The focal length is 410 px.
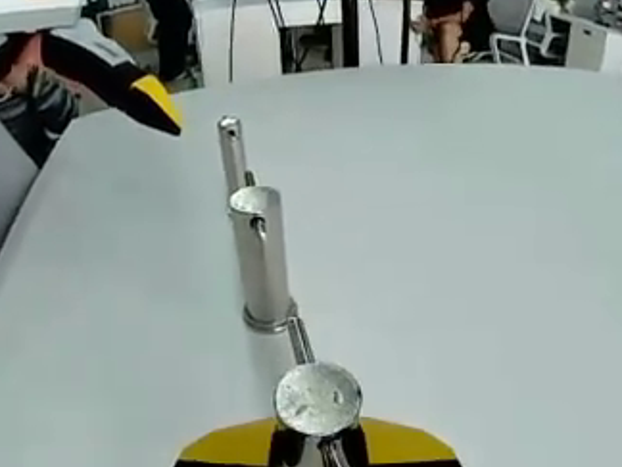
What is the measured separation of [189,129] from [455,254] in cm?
28.4

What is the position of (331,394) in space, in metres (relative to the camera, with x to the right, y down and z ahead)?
(0.005, 0.036, 0.087)

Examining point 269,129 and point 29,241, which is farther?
point 269,129

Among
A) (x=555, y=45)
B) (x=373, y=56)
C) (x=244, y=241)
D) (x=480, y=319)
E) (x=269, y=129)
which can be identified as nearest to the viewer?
(x=244, y=241)

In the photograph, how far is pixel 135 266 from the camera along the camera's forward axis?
8.68 inches

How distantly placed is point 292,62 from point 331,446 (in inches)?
99.53

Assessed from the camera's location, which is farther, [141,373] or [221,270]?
[221,270]

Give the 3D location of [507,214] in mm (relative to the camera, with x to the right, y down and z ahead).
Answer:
(133, -13, 252)

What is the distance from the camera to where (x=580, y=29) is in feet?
8.130

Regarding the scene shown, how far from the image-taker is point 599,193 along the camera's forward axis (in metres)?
0.277

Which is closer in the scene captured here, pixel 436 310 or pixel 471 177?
pixel 436 310

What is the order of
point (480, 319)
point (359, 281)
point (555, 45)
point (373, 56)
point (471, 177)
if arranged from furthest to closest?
1. point (555, 45)
2. point (373, 56)
3. point (471, 177)
4. point (359, 281)
5. point (480, 319)

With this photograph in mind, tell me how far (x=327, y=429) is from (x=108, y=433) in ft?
0.357

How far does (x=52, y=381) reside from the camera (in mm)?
153

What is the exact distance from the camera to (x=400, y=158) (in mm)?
317

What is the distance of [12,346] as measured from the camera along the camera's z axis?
168 mm

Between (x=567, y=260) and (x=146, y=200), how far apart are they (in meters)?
0.285

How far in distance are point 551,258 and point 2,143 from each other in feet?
1.544

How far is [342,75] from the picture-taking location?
20.44 inches

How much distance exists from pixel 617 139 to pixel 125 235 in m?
0.515

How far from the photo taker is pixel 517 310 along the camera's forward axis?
0.185 meters

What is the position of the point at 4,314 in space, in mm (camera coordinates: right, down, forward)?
(-179, 47, 186)

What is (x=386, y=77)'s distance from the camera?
1.679 ft
